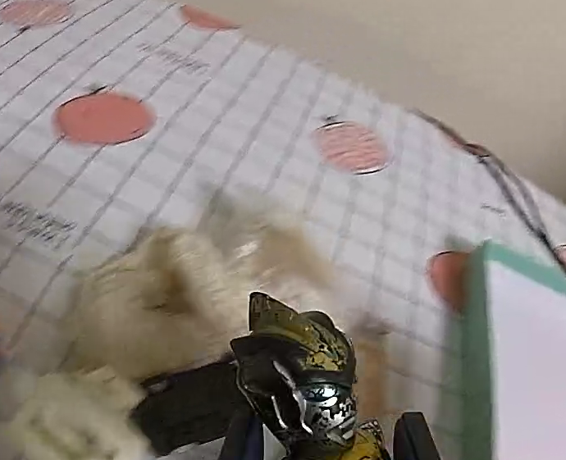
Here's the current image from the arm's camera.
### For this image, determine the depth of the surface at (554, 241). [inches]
I'd estimate 17.5 in.

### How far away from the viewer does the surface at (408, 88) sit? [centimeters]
Looks like 55.7 cm.

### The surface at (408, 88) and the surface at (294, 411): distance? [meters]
That's roughly 0.517 m.

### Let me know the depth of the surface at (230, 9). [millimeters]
The camera is 548 mm from the surface at (230, 9).

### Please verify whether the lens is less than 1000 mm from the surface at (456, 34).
Yep.

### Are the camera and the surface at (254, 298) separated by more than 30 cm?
Nope.

